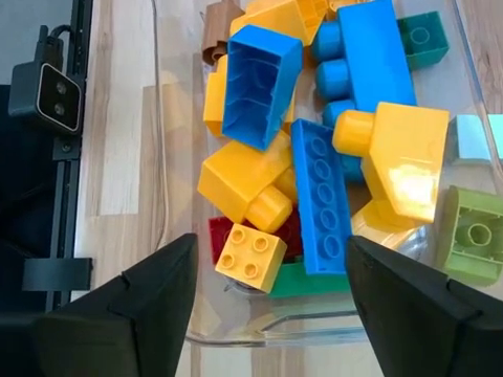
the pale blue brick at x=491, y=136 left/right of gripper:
right
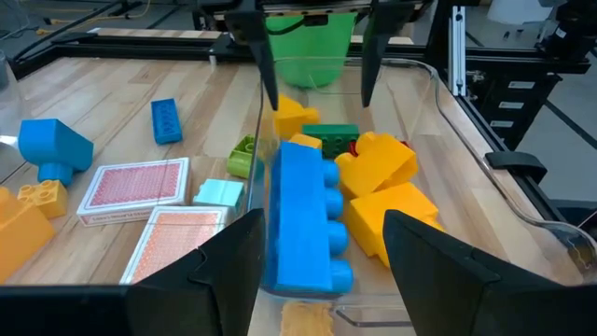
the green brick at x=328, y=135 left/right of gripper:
right
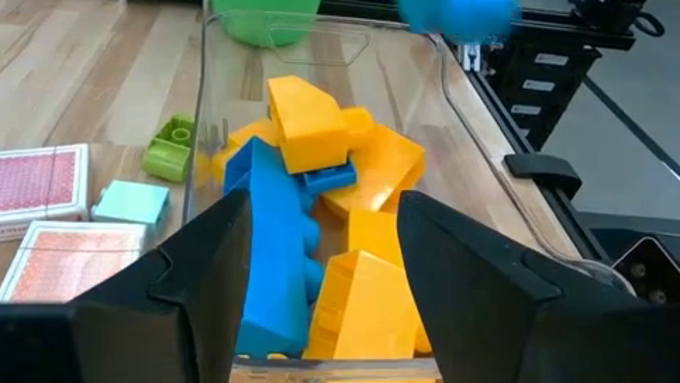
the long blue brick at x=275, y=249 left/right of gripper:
left
